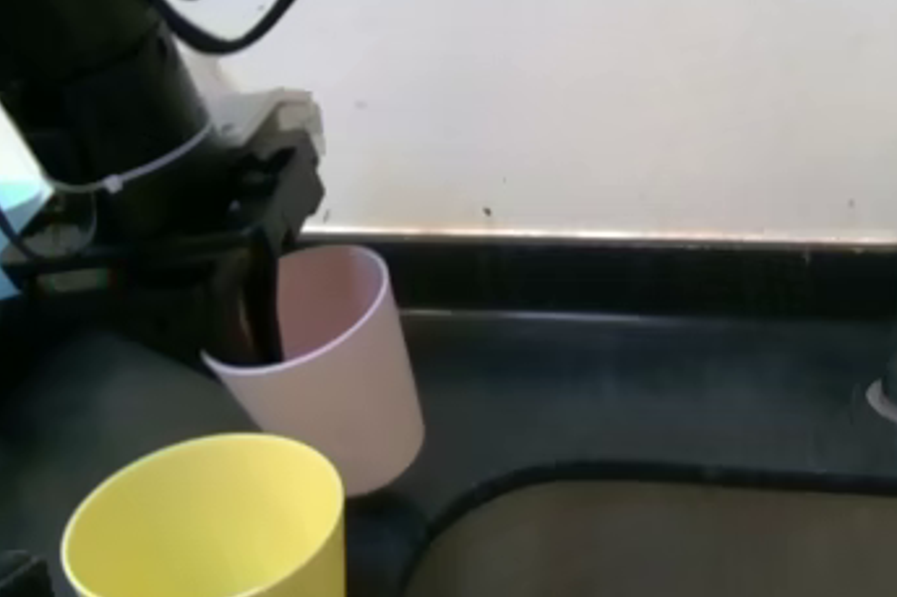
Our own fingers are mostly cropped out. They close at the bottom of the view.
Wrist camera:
<question>lateral offset of the pink cup at (335, 374) from the end effector's fingertips. Answer in inches. Leave out the unit. Count right as positive.</question>
<answer>-2.0</answer>
<question>i need the depth for the pink cup at (335, 374)
Answer in inches. Leave out the unit.</question>
<answer>11.8</answer>
